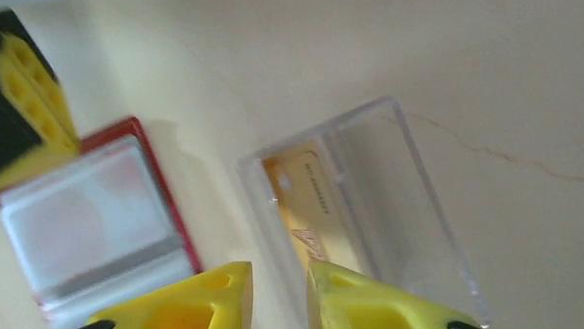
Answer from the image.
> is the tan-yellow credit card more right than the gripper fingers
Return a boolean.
True
